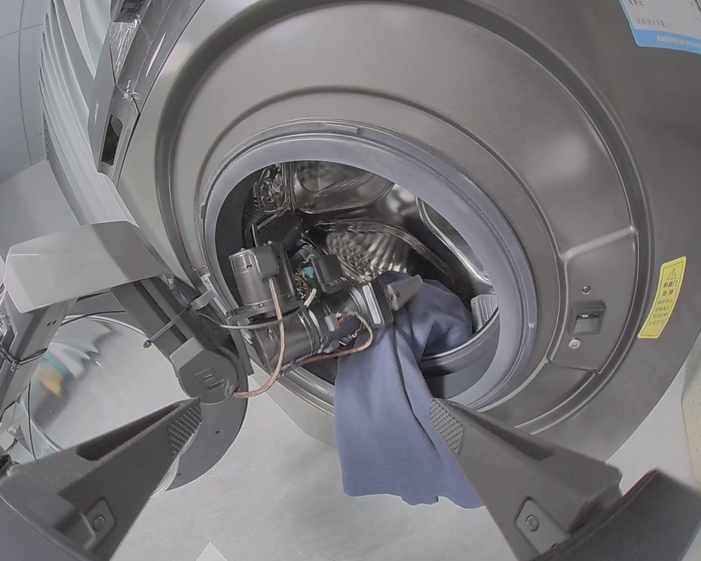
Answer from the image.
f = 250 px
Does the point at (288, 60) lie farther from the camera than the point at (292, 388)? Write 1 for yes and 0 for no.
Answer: 0
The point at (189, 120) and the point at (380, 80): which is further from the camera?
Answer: point at (189, 120)
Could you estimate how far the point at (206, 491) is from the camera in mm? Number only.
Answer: 501
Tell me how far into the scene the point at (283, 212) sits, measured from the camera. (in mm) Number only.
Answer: 526
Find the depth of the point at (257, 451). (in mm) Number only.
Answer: 602
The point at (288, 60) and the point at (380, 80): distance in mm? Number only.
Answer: 53
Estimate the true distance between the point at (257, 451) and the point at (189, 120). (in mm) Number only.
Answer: 795
